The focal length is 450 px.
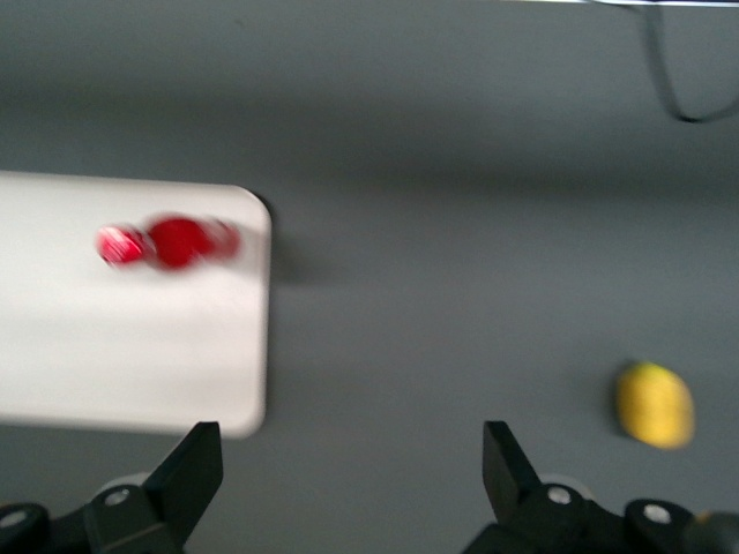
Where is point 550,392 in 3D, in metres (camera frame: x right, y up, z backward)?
(0.195, -0.128, -0.492)

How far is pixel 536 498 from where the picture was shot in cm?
9.4

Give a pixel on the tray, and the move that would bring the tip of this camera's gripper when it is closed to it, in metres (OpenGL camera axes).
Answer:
[116,359], offset (-0.275, -0.037, -0.331)

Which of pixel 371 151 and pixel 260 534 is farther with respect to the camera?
pixel 260 534

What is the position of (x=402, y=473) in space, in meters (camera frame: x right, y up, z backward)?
(0.031, -0.222, -0.500)

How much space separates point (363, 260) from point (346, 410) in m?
0.17

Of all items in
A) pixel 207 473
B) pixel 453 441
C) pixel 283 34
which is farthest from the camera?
pixel 453 441

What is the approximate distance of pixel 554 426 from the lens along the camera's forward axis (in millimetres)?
495

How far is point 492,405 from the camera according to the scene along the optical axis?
493 mm

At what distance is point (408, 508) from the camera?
50.4 cm

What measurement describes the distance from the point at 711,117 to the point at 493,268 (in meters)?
0.28

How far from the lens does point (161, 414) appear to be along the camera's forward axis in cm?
49.1

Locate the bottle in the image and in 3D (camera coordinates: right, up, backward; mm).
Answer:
(174, 242), at (-151, 26, -334)

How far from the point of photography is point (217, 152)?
46.9 centimetres

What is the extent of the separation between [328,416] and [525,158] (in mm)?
352

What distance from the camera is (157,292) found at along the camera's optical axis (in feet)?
1.57

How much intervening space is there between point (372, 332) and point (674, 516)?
0.41m

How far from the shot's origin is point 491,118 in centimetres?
46.6

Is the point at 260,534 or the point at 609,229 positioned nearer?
the point at 609,229
